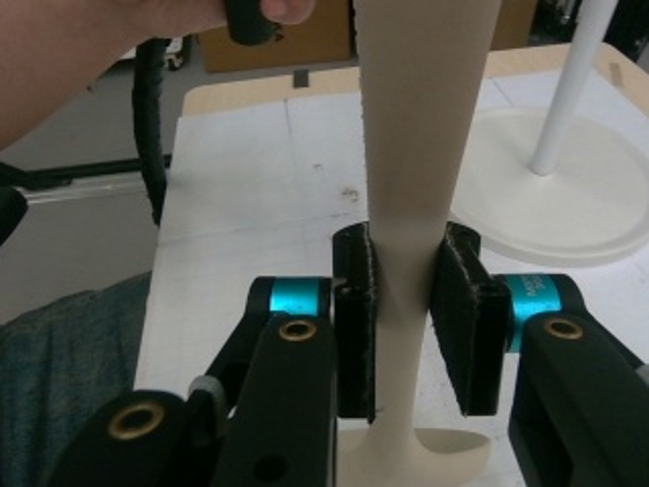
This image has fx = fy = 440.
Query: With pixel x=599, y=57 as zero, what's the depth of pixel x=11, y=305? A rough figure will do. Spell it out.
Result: fifty-eight centimetres
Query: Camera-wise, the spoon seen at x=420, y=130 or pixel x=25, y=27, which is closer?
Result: the spoon seen at x=420, y=130
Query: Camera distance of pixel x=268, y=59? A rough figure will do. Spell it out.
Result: one hundred ninety-three centimetres
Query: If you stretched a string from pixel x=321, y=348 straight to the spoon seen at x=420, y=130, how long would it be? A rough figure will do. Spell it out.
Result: four centimetres
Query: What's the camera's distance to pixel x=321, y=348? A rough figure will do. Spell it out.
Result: six centimetres
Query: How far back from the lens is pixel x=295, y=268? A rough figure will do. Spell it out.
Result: thirty-five centimetres
